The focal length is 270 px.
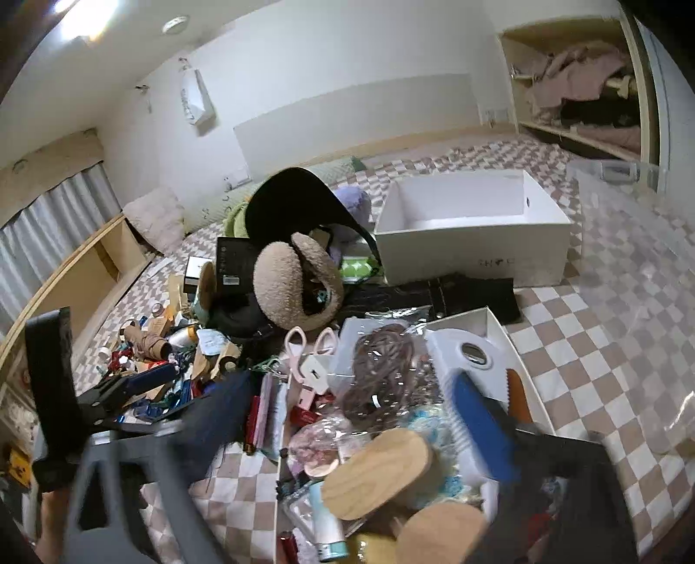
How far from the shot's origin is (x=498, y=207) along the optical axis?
1.699 ft

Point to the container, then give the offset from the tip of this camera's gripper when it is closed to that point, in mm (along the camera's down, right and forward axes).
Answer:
(497, 329), offset (0, 175, 158)

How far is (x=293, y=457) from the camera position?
23.2cm

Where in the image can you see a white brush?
(461, 360)

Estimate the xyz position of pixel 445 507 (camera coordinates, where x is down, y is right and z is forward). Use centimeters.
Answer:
(14.5, 6.6, 13.5)

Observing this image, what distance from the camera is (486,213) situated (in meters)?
0.54

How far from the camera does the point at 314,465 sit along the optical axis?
208 mm

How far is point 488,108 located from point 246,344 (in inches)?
56.29

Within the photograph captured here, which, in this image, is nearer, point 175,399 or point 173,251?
point 175,399

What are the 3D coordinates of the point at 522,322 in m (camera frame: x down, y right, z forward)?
(0.034, 0.243, 0.323)

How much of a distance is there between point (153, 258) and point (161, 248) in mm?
104

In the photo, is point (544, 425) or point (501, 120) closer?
point (544, 425)

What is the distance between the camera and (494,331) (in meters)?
0.30

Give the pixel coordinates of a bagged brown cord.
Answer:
[382,360]

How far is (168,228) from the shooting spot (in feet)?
3.36

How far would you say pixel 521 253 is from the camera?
0.33m

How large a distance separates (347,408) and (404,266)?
26.3 centimetres

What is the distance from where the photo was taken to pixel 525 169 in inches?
27.02

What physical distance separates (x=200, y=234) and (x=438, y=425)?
4.111 feet

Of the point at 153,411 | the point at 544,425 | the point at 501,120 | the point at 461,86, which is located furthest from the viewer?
the point at 501,120
